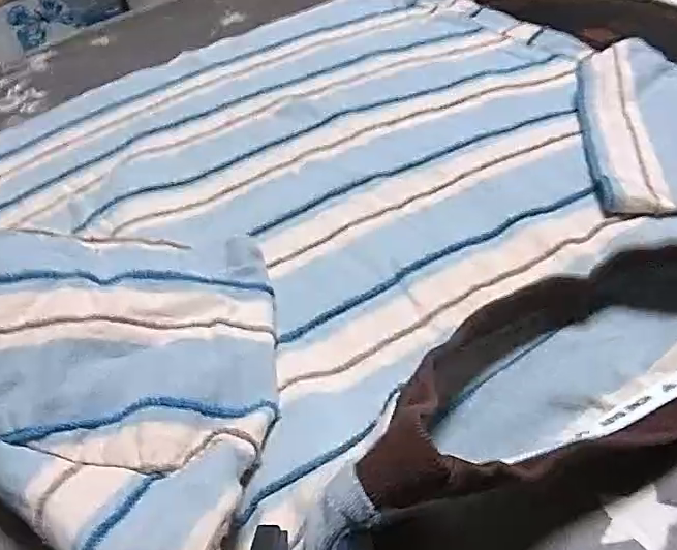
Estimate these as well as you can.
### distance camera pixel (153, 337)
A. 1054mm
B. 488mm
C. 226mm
C

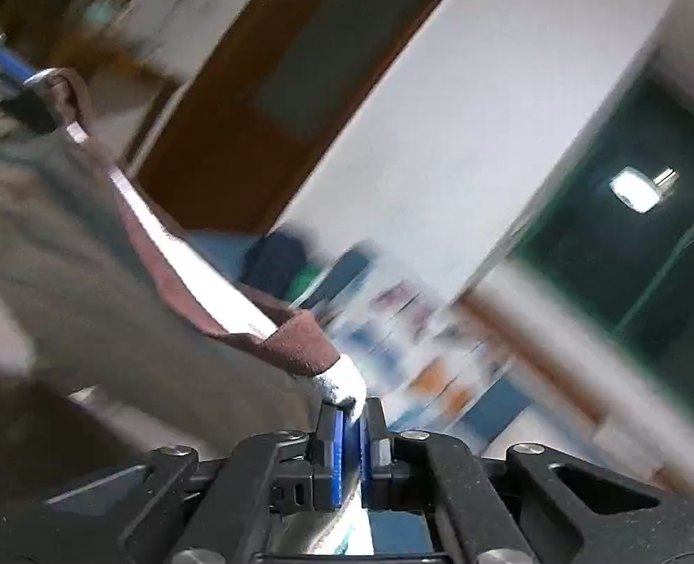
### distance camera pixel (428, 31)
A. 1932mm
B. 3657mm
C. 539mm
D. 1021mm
A

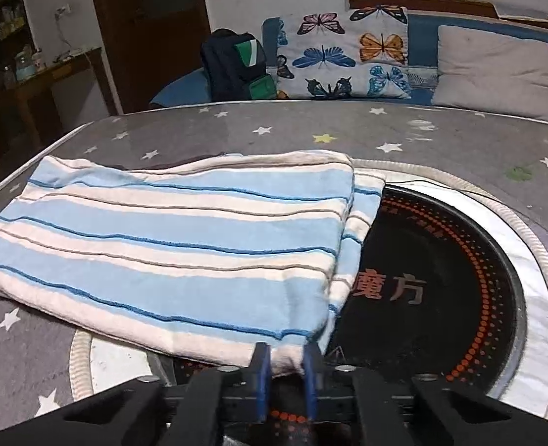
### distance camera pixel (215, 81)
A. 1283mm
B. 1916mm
A

